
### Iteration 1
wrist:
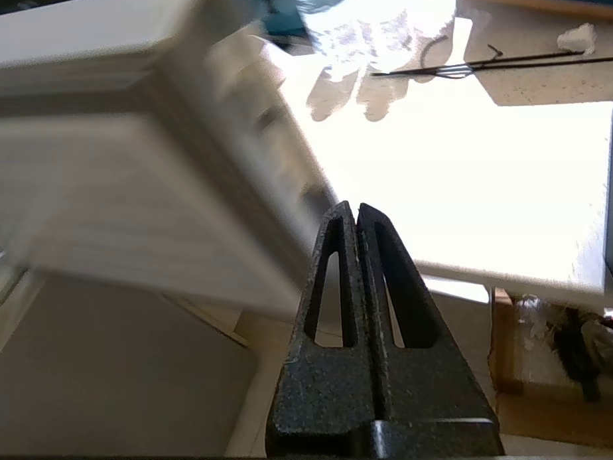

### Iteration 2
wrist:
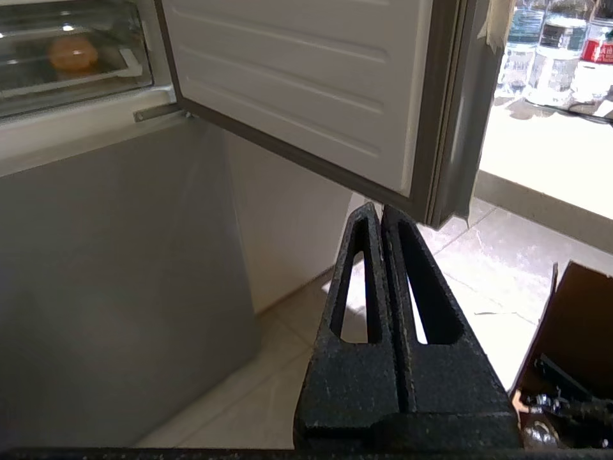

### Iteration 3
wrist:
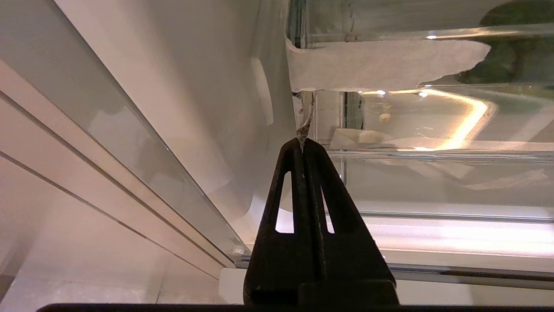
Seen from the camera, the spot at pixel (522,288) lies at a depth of 210 mm.
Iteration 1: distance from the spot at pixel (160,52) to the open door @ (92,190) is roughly 170 mm
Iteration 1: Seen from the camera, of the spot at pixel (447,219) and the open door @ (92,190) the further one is the spot at pixel (447,219).
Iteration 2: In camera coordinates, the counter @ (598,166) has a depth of 485 mm.
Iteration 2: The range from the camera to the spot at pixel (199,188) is 885 mm.
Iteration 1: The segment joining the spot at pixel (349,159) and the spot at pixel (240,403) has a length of 956 mm.
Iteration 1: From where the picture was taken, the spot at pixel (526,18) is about 558 mm away.
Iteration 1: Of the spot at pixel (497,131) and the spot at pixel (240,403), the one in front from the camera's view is the spot at pixel (497,131).
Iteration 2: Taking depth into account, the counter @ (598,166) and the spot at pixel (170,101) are 740 mm apart.
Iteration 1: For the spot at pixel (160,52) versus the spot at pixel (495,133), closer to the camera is the spot at pixel (160,52).
